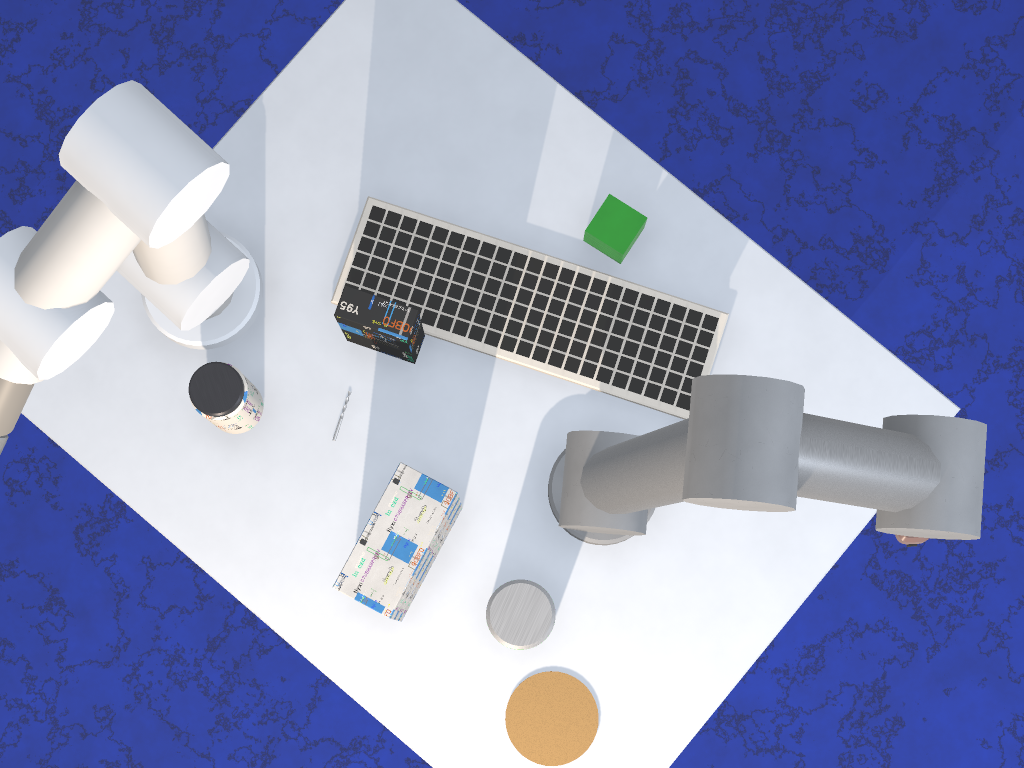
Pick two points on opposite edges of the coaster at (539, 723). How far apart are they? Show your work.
Actual span ≈ 10.3 cm
Edge pixels: (510, 739), (593, 697)
Span in pixels = √((593 − 510)² + (739 − 697)²) = 93 px
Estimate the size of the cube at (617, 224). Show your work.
Actual span ≈ 6.1 cm
Edge pixels: (600, 251), (629, 206)
Span in pixels = √((629 − 600)² + (251 − 206)²) = 54 px
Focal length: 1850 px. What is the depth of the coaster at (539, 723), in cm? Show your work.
Distance = focal length × actual span / span in pixels = 1850 × 10.3 / 93 = 204.9 cm
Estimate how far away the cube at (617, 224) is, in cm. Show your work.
Distance = focal length × actual span / span in pixels = 1850 × 6.1 / 54 = 209.0 cm
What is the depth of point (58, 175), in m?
3.009
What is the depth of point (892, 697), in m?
2.891
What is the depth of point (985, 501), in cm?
293.5
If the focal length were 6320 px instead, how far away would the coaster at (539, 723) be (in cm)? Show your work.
Distance = focal length × actual span / span in pixels = 6320 × 10.3 / 93 = 700.0 cm
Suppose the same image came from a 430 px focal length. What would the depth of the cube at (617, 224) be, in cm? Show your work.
Distance = focal length × actual span / span in pixels = 430 × 6.1 / 54 = 48.6 cm
